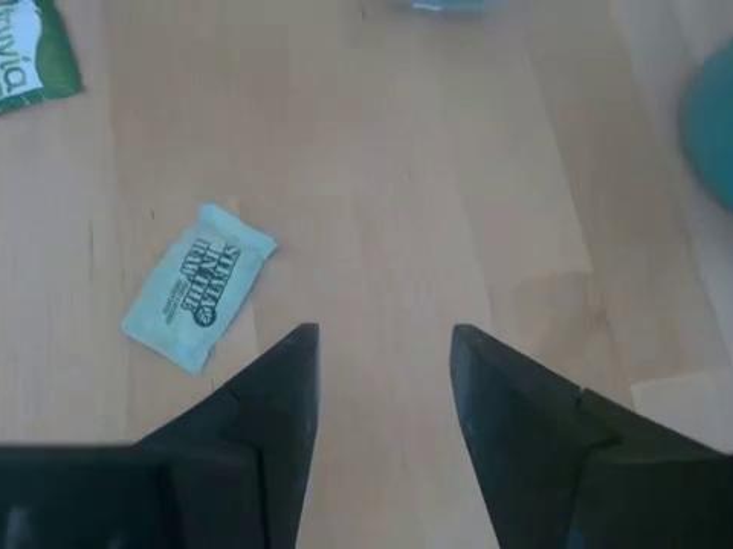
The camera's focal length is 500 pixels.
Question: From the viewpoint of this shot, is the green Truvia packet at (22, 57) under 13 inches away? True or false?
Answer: true

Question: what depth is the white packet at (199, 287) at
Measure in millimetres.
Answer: It's 182 millimetres away.

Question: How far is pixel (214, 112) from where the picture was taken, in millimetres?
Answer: The depth is 203 millimetres.

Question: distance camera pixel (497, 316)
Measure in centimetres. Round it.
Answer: Depth: 20 centimetres.

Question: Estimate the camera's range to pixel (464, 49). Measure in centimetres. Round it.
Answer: Close to 23 centimetres.

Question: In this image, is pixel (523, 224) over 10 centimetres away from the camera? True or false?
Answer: true

